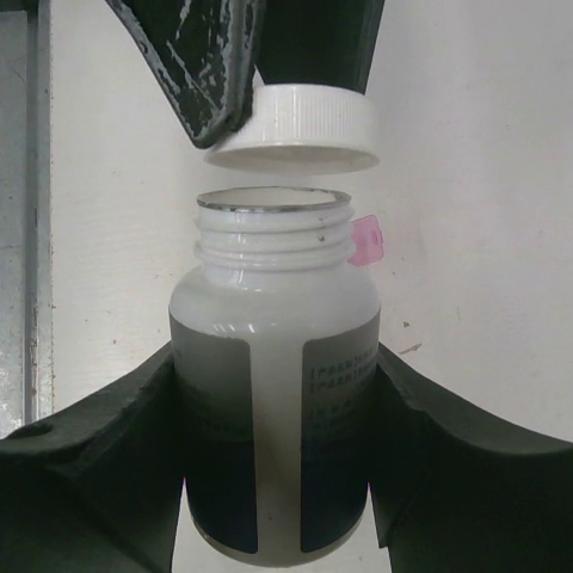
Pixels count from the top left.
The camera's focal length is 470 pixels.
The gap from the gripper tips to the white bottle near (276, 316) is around 59 millimetres.
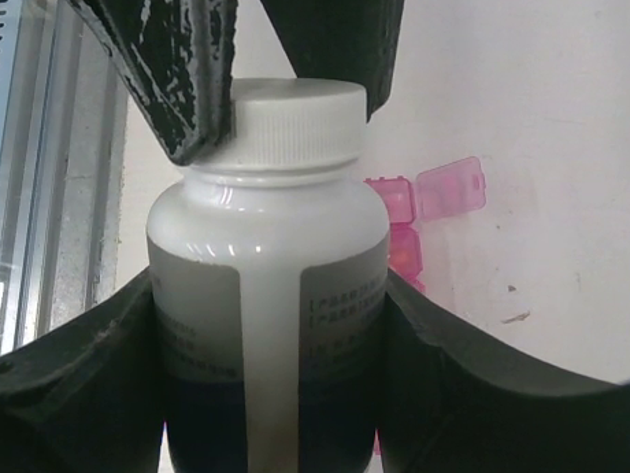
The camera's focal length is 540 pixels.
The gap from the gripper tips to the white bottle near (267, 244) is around 59 millimetres.
